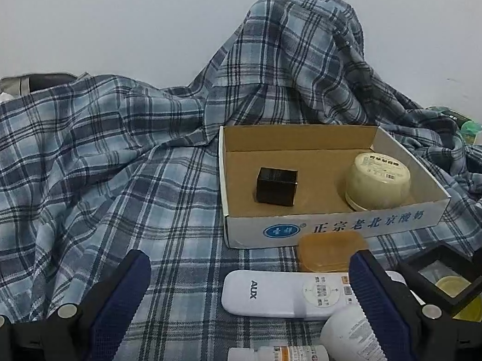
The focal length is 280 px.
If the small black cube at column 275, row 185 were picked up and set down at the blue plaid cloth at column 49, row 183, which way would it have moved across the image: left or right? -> left
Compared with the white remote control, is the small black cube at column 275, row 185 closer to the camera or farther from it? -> farther
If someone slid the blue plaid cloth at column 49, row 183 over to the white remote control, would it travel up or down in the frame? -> down
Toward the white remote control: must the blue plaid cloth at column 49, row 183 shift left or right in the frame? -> right
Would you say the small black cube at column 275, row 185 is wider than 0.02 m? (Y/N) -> Y
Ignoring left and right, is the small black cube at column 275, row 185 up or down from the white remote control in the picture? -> up
